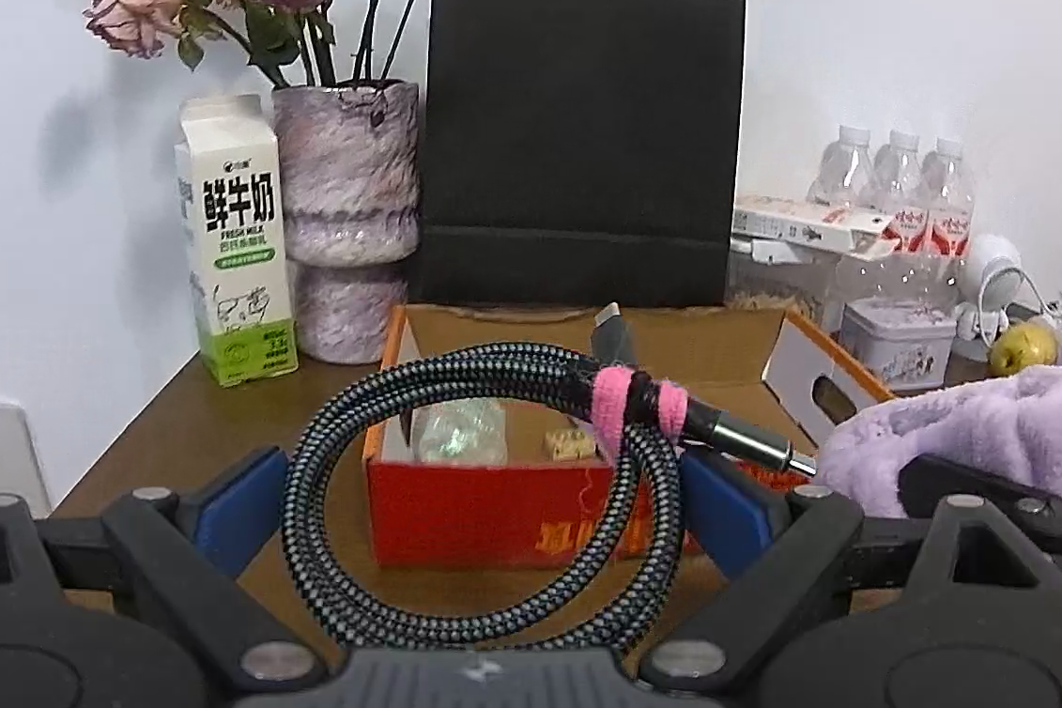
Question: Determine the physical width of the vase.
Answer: around 111 mm

